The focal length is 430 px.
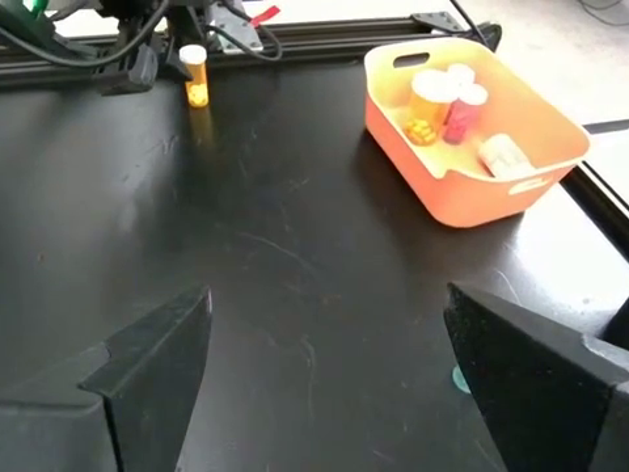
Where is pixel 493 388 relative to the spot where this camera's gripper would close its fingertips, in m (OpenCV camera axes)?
(0.030, 0.014, -0.021)

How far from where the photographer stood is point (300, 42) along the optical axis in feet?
1.783

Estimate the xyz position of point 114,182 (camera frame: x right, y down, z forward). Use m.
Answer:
(-0.186, -0.050, 0.390)

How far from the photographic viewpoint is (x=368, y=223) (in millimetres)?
391

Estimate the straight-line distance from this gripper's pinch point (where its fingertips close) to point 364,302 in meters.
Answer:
0.236

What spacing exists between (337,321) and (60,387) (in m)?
0.277

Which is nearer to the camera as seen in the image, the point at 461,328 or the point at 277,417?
the point at 461,328

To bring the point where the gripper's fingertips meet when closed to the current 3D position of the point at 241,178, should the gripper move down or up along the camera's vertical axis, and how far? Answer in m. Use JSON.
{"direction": "up", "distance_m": 0.072}

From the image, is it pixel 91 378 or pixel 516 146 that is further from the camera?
pixel 516 146

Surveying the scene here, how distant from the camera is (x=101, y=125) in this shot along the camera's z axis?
0.436 metres

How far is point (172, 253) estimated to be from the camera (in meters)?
0.349

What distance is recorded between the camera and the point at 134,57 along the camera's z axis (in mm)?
331

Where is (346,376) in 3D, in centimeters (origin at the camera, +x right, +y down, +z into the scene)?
(2.3, 9.9, 30.3)

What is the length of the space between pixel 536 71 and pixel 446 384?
7.608ft

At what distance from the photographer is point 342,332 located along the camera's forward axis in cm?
32.3

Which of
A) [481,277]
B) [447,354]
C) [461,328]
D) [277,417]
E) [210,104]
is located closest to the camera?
[461,328]

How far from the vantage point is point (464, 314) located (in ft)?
0.320

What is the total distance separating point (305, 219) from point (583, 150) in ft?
0.801

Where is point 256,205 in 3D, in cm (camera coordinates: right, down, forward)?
(-5.4, -2.8, 39.0)

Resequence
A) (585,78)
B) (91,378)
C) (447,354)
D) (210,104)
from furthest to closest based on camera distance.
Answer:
(585,78)
(210,104)
(447,354)
(91,378)

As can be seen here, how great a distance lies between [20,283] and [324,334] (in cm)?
23.7

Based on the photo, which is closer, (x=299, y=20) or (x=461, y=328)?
(x=461, y=328)

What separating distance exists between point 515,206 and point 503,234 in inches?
1.09

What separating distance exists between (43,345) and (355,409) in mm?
222

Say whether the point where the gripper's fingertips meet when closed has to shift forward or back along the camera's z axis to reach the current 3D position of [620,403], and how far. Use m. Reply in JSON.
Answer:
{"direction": "back", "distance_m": 0.051}

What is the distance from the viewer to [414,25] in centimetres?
60.2

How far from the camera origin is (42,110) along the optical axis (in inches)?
17.36
